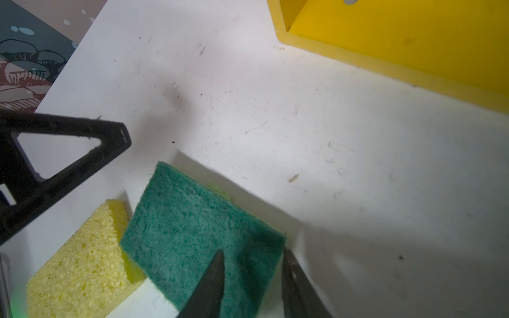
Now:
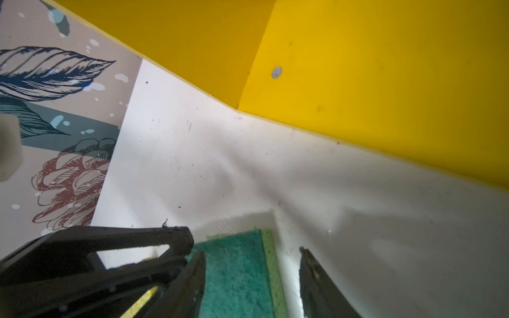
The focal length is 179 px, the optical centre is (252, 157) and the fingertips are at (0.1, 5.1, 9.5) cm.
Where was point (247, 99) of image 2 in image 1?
[304, 23]
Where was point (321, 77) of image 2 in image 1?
[414, 9]
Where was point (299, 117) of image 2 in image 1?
[379, 48]
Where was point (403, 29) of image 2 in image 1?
out of view
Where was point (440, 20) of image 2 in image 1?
out of view
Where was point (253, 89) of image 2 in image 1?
[314, 12]
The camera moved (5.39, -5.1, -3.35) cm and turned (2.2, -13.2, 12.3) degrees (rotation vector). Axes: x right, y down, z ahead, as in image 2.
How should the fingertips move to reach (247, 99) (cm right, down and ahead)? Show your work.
In image 1: (304, 23)
Lens distortion: small
With the camera's turn undone = (304, 23) rotated by (-2.2, 13.2, -12.3) degrees = (318, 11)
Parallax in y = 11 - 99 = -88 px
Pixels from centre = 11 - 157 = -146 px
Depth = (focal length * move down - pixels from centre * move ahead) / parallax = (179 * (-5.1) - (-146) * (-3.35)) / (-88) = (-912.9 - 489.1) / (-88) = -1402 / (-88) = 15.9 cm
Right of the camera ~ -0.5 cm
Down from the camera ~ -4.8 cm
From the fingertips = (right, down, depth) - fingertips = (-0.5, -4.8, 15.9) - (0.1, 5.1, 9.5) = (-0.6, -9.9, 6.4) cm
Would closing now pinch that exact spot? no
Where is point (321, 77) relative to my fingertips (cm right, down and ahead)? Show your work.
In image 1: (414, 9)
Lens distortion: small
With the camera's turn undone = (414, 9) rotated by (-2.2, 13.2, -12.3) degrees = (452, -58)
Parallax in y = -58 - 77 = -135 px
Pixels from centre = -58 - 157 = -215 px
Depth = (focal length * move down - pixels from centre * move ahead) / parallax = (179 * (-5.1) - (-215) * (-3.35)) / (-135) = (-912.9 - 720.25) / (-135) = -1633.15 / (-135) = 12.1 cm
Right of the camera ~ 4.7 cm
Down from the camera ~ -5.0 cm
From the fingertips = (right, down, depth) - fingertips = (4.7, -5.0, 12.1) - (0.1, 5.1, 9.5) = (4.6, -10.1, 2.6) cm
Would closing now pinch that exact spot? no
